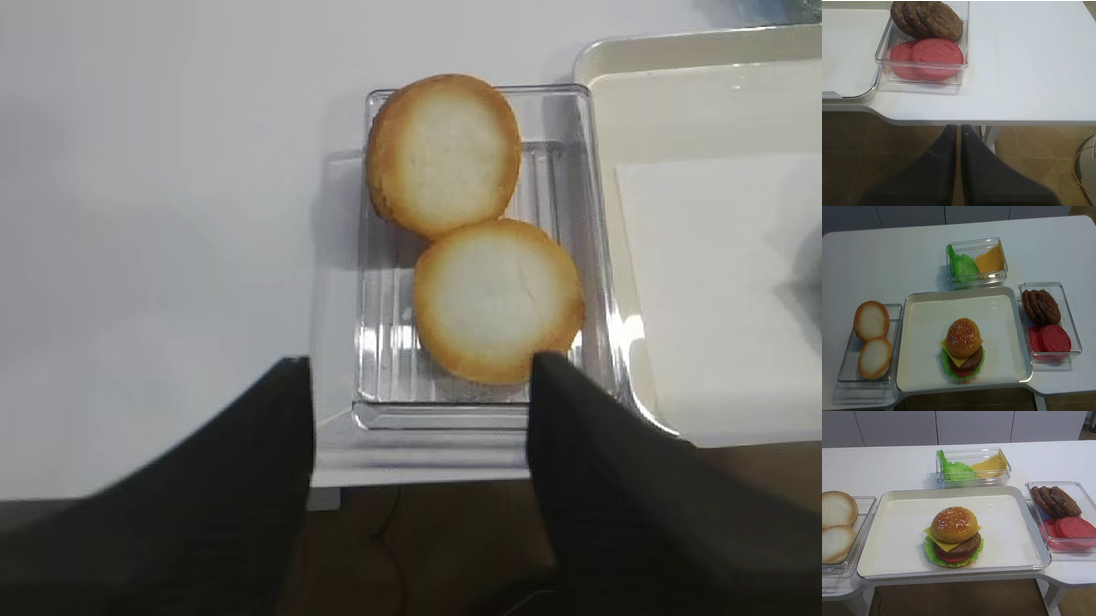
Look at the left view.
* **pixel (444, 423) camera distance:** 36 centimetres
* **pixel (503, 240) depth (from camera):** 35 centimetres
* **nearest to cam (pixel (137, 505)|the bun tray at (389, 308)):** pixel (137, 505)
* **pixel (28, 383) vs pixel (571, 372) closest:** pixel (571, 372)
* **pixel (424, 375) camera distance:** 37 centimetres
